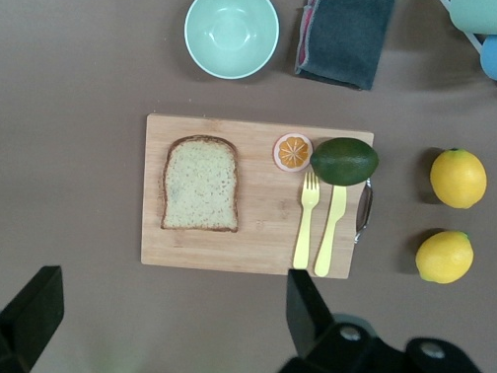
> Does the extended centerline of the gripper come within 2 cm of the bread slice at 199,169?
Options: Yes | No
No
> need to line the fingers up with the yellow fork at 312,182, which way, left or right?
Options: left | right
right
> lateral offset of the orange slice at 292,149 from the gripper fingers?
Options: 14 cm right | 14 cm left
14 cm right
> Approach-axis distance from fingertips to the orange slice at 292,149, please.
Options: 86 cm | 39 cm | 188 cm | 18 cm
39 cm
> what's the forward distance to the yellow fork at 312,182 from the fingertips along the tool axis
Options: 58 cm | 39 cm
39 cm
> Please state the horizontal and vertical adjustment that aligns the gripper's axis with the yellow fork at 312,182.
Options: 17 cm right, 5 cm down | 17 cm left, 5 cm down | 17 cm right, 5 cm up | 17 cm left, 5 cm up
17 cm right, 5 cm down
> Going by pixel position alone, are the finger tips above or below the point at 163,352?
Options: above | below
above
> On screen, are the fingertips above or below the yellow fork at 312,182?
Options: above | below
below
